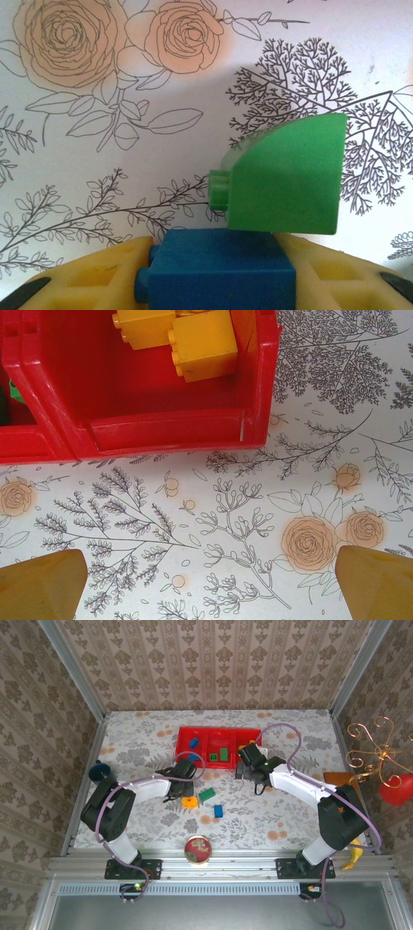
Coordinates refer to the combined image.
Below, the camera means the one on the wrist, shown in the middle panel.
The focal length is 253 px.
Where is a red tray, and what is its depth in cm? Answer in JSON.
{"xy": [161, 432], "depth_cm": 15.2}
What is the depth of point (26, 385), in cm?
12.4
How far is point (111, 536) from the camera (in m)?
0.18
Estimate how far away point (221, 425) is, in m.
0.15
